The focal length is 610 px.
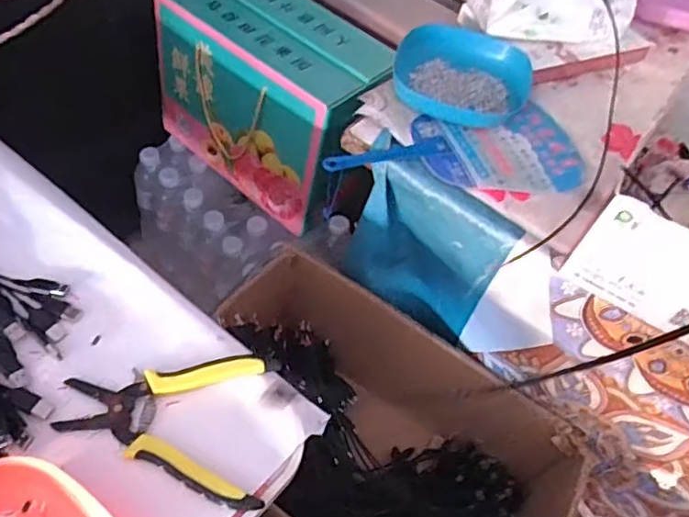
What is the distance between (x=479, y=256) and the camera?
610 mm

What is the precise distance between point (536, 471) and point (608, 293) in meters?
0.289

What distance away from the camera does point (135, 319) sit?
1.559 feet

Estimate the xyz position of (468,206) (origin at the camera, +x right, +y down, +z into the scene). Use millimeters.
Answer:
(112, -46, 596)

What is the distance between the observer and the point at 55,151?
91.6 centimetres

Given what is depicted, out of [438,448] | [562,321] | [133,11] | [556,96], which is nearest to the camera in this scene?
[562,321]

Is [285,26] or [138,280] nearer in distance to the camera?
[138,280]

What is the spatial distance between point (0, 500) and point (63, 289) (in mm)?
178

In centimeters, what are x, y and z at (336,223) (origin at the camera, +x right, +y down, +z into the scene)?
(-1.6, -5.3, 98.2)

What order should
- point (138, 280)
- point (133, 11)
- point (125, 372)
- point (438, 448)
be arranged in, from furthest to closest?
point (133, 11), point (438, 448), point (138, 280), point (125, 372)

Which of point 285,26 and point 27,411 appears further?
point 285,26

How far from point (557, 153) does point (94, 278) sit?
46.0 cm

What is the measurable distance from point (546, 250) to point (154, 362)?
0.356m

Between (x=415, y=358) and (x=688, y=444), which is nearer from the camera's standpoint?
(x=688, y=444)

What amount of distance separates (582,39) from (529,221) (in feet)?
0.838

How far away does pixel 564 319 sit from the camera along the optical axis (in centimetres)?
59.1

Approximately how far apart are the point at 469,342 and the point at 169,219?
1.815ft

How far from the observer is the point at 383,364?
0.795m

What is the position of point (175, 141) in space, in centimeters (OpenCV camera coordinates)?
(-28.5, -19.5, 101.9)

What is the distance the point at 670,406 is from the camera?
57.8 cm

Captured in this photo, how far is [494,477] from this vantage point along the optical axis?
2.454 feet

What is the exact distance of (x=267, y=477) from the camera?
1.353 ft

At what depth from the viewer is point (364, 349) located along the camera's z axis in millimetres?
801
